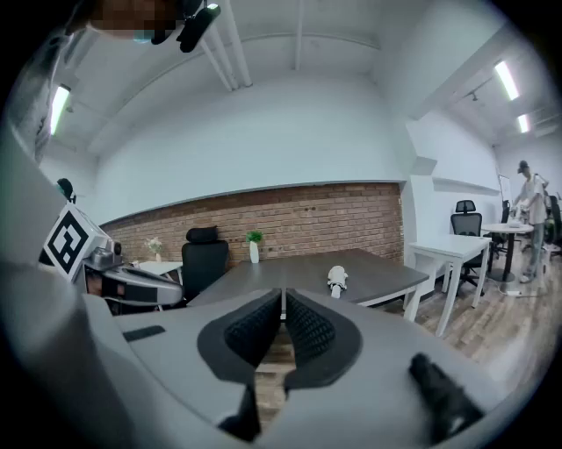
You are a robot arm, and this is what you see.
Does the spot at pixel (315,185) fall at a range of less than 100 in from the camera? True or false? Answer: true
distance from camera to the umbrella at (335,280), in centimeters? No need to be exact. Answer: 58 cm
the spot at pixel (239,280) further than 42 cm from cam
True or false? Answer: true
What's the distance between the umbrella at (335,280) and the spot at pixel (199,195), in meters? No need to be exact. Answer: 1.37 m
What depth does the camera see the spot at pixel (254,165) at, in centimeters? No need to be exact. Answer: 117 cm
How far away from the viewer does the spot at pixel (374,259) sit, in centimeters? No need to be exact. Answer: 88 cm
